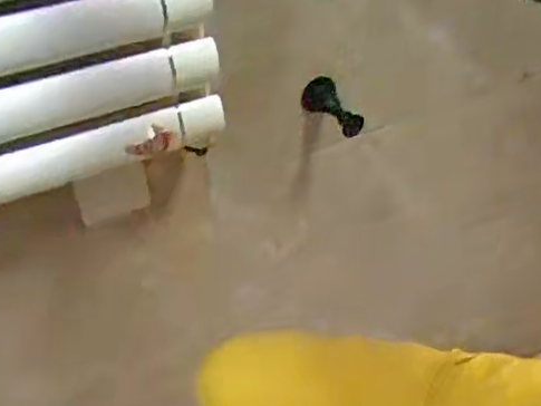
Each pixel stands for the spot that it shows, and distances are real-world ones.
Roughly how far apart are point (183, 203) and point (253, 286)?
23.4 cm

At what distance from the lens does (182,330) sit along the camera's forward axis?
3.642 ft

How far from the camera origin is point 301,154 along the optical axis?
952 millimetres

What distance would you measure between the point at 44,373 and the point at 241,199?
15.96 inches

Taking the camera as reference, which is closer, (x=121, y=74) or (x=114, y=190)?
(x=121, y=74)

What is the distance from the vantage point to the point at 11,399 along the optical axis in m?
1.057

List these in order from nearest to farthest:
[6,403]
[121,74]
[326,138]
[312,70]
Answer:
[121,74]
[312,70]
[326,138]
[6,403]

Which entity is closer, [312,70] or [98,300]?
[312,70]

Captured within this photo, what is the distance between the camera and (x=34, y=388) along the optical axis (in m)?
1.060

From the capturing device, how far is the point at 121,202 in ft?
2.890

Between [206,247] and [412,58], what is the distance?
1.298ft

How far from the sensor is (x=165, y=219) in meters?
0.945

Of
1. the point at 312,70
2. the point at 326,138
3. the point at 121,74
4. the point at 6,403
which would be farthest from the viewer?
the point at 6,403

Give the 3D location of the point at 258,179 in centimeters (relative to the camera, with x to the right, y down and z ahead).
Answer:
(-1.7, -3.4, 96.7)

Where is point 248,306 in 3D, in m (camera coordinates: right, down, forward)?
(-0.036, 0.169, 1.132)

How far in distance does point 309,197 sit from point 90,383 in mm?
452

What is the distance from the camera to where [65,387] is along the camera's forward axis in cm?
108.2

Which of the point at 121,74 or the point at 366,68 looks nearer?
the point at 121,74

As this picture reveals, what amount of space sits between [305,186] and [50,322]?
0.417 metres

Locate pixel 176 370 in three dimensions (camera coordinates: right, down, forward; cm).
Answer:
(-15.5, 27.7, 114.4)

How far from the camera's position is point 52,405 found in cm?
108.9

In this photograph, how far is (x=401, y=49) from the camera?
35.04 inches

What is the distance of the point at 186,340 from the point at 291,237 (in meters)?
0.245
